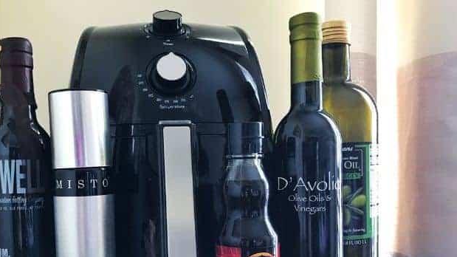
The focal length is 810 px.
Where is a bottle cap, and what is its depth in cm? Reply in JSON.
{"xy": [245, 138], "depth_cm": 71.8}
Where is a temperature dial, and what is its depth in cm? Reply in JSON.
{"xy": [170, 74], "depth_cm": 78.5}
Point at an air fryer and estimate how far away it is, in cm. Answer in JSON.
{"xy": [170, 145], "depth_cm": 75.0}
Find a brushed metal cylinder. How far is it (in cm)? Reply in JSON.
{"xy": [84, 210], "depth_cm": 71.7}
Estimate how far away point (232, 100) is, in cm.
81.0
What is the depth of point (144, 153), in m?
0.785
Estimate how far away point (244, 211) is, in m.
0.723
